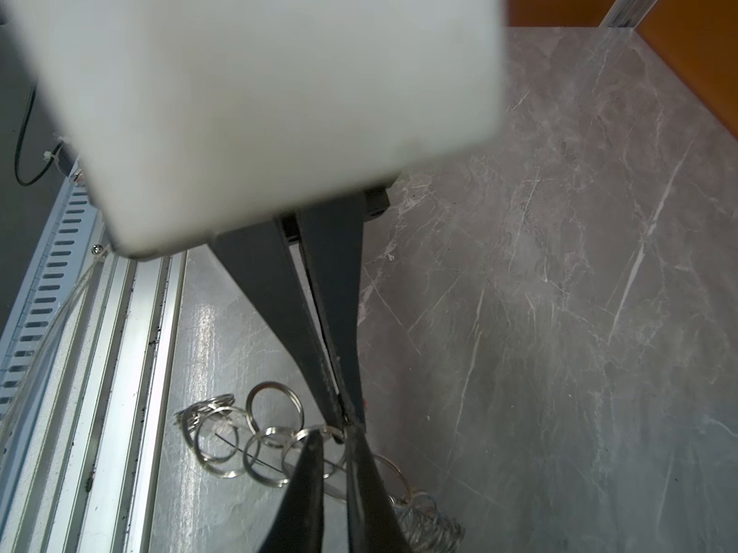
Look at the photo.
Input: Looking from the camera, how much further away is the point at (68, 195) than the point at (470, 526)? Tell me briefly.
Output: Around 2.1 inches deeper.
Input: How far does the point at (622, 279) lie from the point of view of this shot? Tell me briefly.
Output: Depth: 13.5 inches.
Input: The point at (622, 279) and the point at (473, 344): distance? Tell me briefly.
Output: Close to 7.0 inches.
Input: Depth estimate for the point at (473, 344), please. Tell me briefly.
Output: 11.3 inches, roughly.
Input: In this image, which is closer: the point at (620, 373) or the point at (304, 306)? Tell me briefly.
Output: The closer one is the point at (304, 306).
